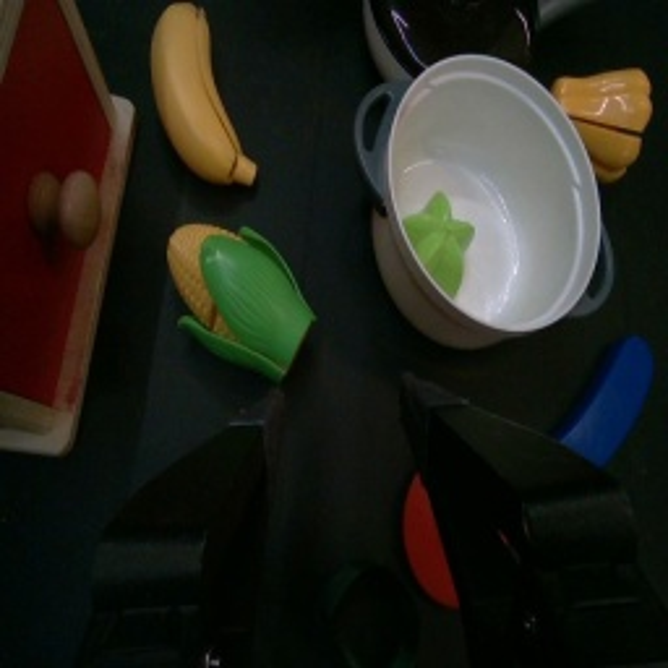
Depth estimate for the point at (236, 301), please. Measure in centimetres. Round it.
approx. 22 cm
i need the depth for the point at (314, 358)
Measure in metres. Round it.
approx. 0.27 m
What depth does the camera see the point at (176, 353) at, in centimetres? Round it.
approx. 25 cm
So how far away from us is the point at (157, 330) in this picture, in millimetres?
approx. 251 mm
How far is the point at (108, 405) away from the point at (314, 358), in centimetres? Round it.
approx. 12 cm
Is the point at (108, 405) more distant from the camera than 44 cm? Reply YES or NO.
NO
